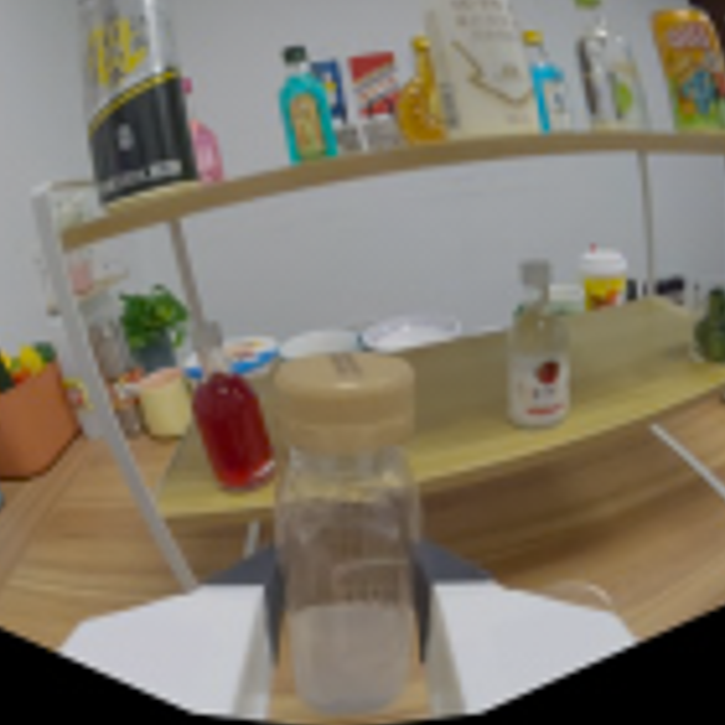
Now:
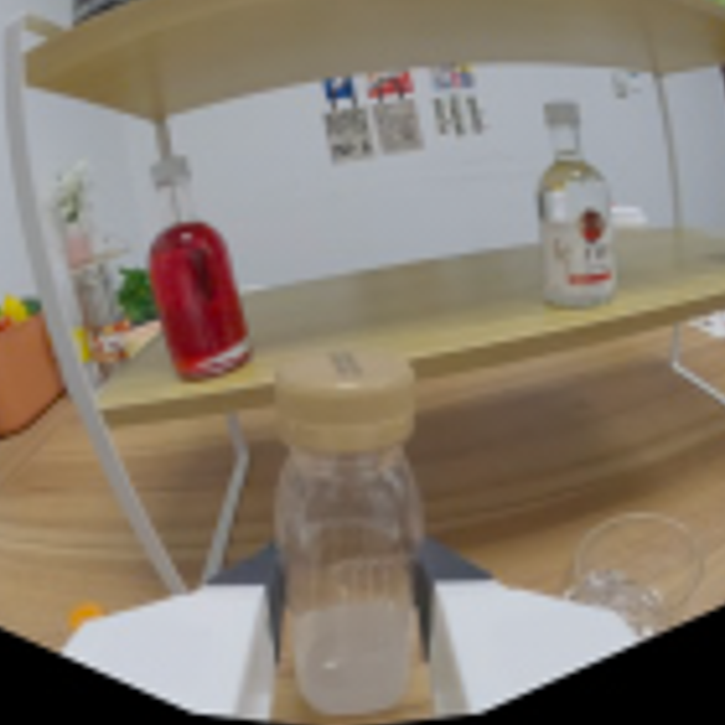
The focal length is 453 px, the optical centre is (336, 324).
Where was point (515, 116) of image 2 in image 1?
hidden
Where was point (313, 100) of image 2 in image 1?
hidden
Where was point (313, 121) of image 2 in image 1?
hidden
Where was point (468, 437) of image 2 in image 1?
[452, 490]
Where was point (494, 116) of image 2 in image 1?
hidden
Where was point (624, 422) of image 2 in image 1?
[588, 475]
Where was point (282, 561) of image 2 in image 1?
on the gripper
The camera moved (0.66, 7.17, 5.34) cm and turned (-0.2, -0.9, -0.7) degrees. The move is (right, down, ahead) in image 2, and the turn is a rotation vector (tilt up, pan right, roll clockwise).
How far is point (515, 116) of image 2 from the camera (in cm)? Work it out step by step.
Same point in image 1: hidden, so can't triangulate
Depth: about 183.4 cm
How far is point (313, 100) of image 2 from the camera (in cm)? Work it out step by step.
Same point in image 1: hidden, so can't triangulate
Depth: about 181.4 cm
